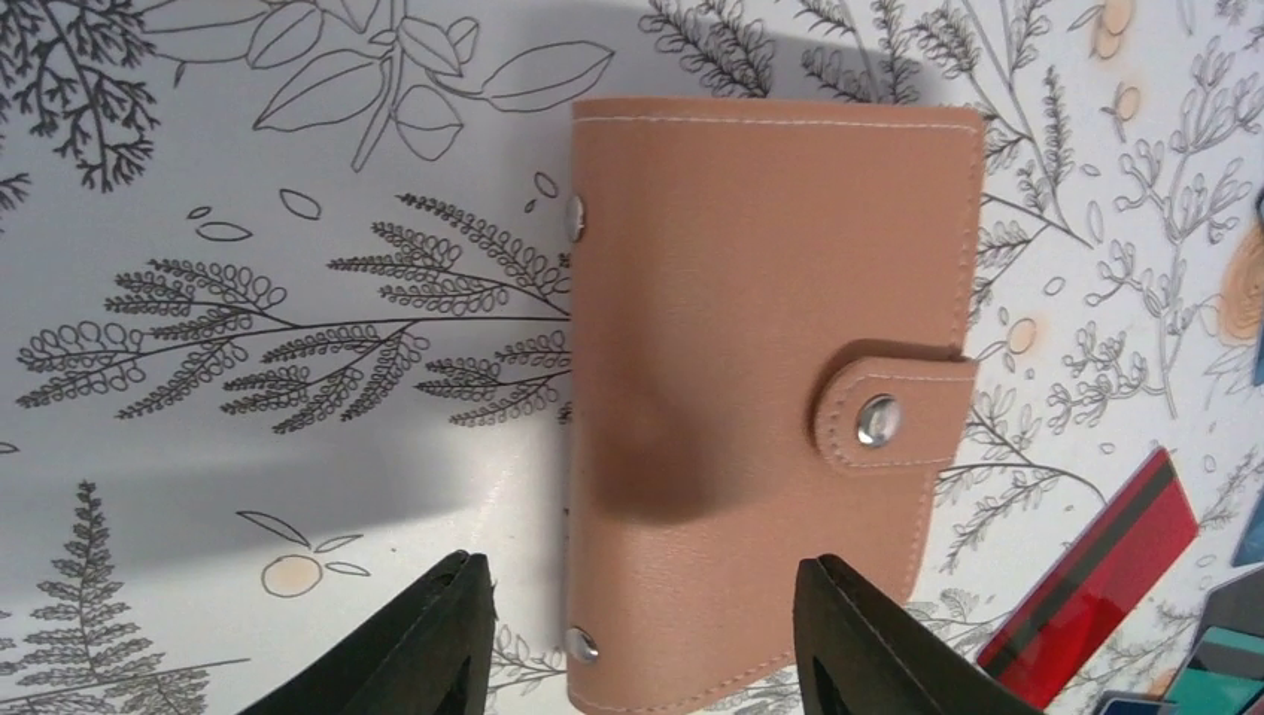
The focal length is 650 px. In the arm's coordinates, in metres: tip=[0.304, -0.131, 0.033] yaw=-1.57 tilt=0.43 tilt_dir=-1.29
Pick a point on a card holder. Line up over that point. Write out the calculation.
Card holder: pixel (774, 227)
Going straight down, the gripper lands at: (623, 554)
Offset right in the image ~ 0.027 m
Offset up in the image ~ 0.050 m
Image right, in the arm's axes = (cos(yaw), sin(yaw)) = (cos(-1.57), sin(-1.57)) = (0.001, -1.000)
Image up, in the arm's axes = (-sin(yaw), cos(yaw)) = (1.000, 0.001)
Move = offset right * image right + offset up * image up = 0.027 * (0.001, -1.000) + 0.050 * (1.000, 0.001) = (0.050, -0.027) m
Goal = tip + move = (0.304, -0.131) + (0.050, -0.027) = (0.354, -0.158) m
Length of the move = sqrt(0.050**2 + (-0.027)**2) = 0.057 m
Lined up before the move (within 0.02 m)? 0.057 >= 0.02, so no
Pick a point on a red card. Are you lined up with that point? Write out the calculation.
Red card: pixel (1144, 529)
Going straight down, the gripper lands at: (623, 554)
Offset right in the image ~ 0.181 m
Offset up in the image ~ -0.056 m, after correcting for the viewing angle (in raw pixels, the point is above the landing spot)
Image right, in the arm's axes = (cos(yaw), sin(yaw)) = (cos(-1.57), sin(-1.57)) = (0.001, -1.000)
Image up, in the arm's axes = (-sin(yaw), cos(yaw)) = (1.000, 0.001)
Move = offset right * image right + offset up * image up = 0.181 * (0.001, -1.000) + (-0.056) * (1.000, 0.001) = (-0.056, -0.181) m
Goal = tip + move = (0.304, -0.131) + (-0.056, -0.181) = (0.248, -0.312) m
Length of the move = sqrt((-0.056)**2 + (-0.181)**2) = 0.189 m
Lined up (within 0.02 m)? 0.189 >= 0.02, so no
